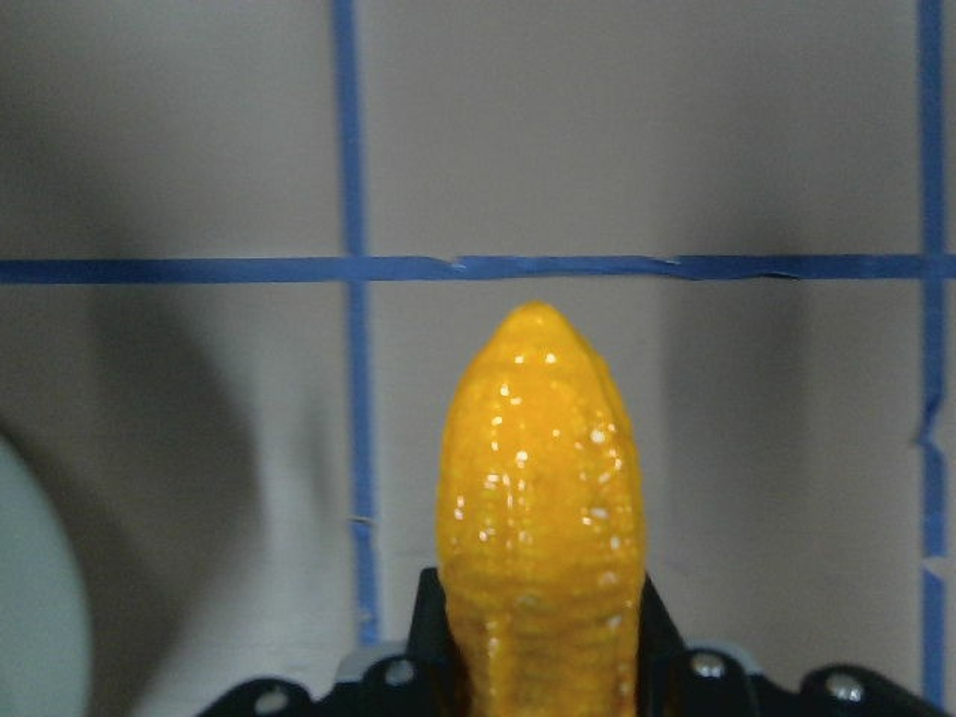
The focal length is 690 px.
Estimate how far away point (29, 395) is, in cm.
28.5
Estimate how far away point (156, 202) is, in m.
0.279
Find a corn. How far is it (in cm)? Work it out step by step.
Position in the image: (539, 526)
Endpoints: (436, 509), (641, 509)
Size in pixels = 641 - 436 = 205 px
True size ≈ 3.9 cm
Distance = focal length · true size / size in pixels = 690 · 3.9 / 205 = 13.1 cm
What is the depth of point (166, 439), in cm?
28.5
